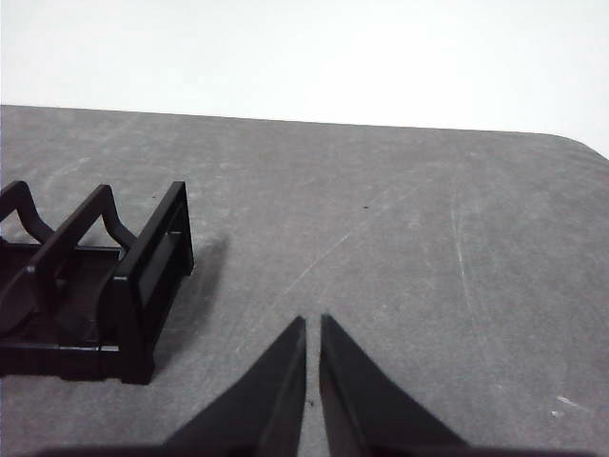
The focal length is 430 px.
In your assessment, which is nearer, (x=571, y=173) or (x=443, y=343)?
(x=443, y=343)

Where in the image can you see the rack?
(96,276)

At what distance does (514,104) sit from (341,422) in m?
0.732

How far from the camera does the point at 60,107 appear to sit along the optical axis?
2.311 ft

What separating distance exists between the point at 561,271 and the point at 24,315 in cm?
41.6

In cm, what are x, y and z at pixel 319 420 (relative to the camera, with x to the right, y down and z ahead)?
(0.4, 10.8, 24.1)

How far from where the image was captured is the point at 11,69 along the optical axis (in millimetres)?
673

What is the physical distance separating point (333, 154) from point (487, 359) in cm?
37.0

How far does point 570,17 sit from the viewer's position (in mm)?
630

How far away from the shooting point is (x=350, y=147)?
625mm

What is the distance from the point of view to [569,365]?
0.943 ft

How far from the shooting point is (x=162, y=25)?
63.9cm

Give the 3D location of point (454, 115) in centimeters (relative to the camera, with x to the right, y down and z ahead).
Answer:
(23.4, -18.4, 70.9)

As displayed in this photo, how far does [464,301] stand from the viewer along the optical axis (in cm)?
33.8

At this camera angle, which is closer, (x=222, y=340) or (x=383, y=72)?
(x=222, y=340)

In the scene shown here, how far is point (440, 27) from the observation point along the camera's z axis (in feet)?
2.098

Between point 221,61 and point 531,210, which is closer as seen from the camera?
point 531,210

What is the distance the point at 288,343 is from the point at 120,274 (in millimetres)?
147
